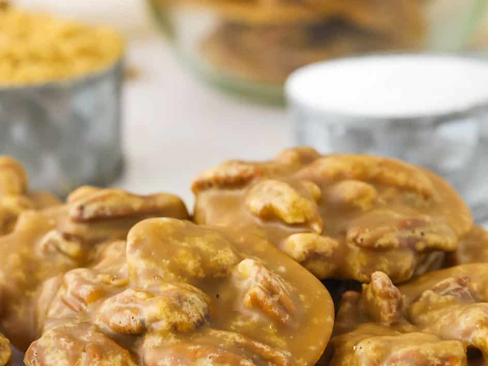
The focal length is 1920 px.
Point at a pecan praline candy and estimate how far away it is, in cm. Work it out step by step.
Location: (181, 333)
Edge pixels: (25, 361), (332, 307)
Size in pixels = √((332 − 25)² + (361 − 307)²) = 312 px
Real size ≈ 6.9 cm
Depth = focal length × real size ÷ size in pixels = 1920 × 6.9 ÷ 312 = 42.5 cm
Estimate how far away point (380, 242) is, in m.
0.45
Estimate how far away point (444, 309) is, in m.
0.44
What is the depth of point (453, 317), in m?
0.43
